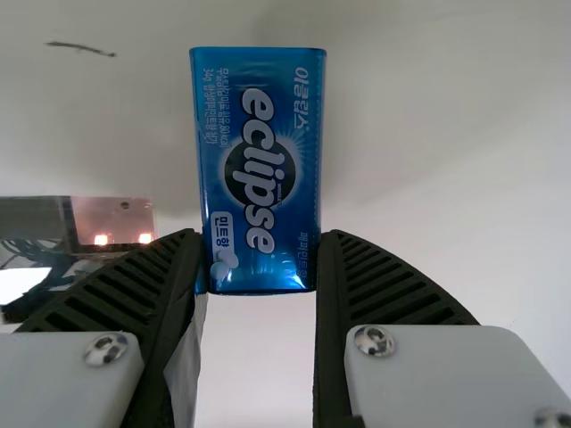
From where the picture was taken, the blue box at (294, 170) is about 108 millimeters away.
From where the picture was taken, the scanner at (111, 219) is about 142 millimeters away.
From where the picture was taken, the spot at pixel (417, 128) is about 142 millimeters away.
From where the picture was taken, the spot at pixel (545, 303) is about 185 millimeters away.
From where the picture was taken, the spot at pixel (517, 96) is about 143 millimeters away.
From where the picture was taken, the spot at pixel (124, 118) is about 129 millimeters away.
